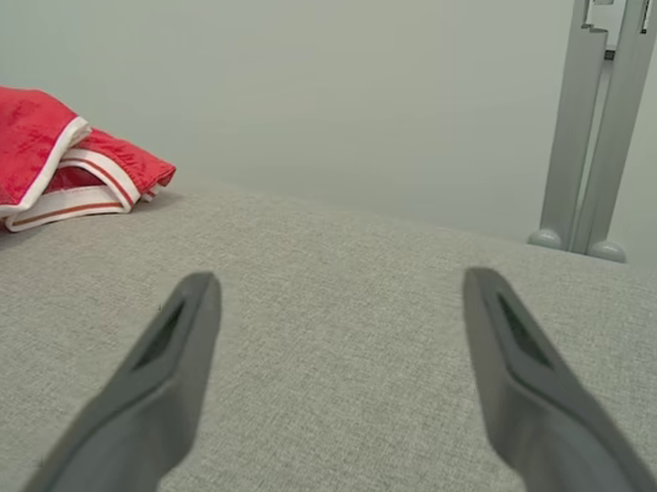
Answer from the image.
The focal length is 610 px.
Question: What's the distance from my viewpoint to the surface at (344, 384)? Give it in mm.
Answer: That's 285 mm.

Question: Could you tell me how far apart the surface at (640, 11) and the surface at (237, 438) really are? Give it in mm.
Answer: roughly 556 mm

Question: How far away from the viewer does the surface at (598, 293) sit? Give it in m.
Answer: About 0.36 m from the camera.

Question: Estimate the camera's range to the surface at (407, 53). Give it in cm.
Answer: Its depth is about 70 cm.

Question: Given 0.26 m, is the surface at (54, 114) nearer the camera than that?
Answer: no

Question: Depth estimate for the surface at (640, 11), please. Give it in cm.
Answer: About 58 cm from the camera.

